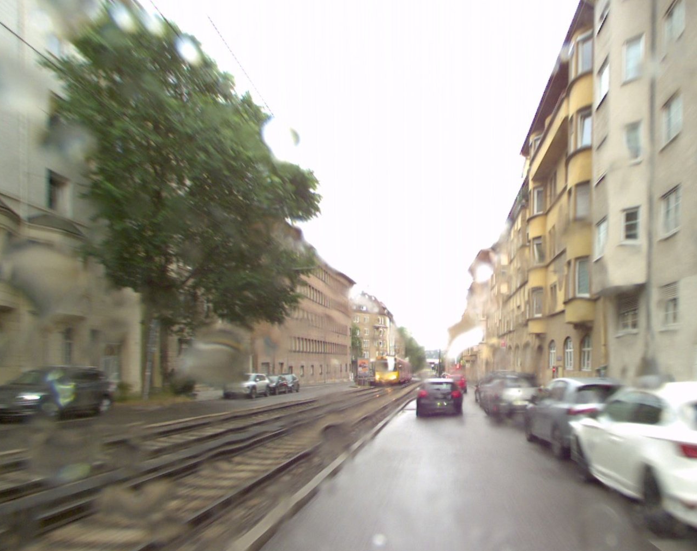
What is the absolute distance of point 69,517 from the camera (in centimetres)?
577

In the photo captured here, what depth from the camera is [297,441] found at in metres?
12.8

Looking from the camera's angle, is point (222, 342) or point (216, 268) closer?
point (216, 268)

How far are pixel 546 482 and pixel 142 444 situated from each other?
366 inches

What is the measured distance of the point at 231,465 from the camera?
9373 mm

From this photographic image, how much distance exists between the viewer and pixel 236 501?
632cm

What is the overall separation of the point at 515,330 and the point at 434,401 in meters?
27.9

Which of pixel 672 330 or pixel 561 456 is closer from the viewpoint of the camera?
pixel 561 456

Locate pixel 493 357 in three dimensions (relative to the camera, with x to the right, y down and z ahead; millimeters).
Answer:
(17612, 9592, 61412)

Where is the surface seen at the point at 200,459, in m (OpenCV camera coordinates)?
(-2.43, 3.06, 8.98)

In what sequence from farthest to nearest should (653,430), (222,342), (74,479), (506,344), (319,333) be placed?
(319,333), (506,344), (222,342), (74,479), (653,430)

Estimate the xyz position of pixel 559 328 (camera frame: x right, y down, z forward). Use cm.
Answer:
(1177, 283, 2788)

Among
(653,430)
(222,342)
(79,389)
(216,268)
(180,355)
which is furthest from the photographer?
(222,342)

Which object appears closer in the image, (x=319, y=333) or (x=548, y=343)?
(x=548, y=343)

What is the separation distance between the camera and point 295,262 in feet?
83.4

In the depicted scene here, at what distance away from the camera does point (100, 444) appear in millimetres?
11385

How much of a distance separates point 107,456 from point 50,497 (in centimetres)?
440

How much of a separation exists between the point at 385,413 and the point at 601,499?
48.5ft

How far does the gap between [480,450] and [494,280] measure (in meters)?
54.5

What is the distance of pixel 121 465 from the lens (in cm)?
931

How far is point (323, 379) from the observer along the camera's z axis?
75.0 meters

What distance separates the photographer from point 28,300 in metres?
23.3

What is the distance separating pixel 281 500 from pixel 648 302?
14.0m
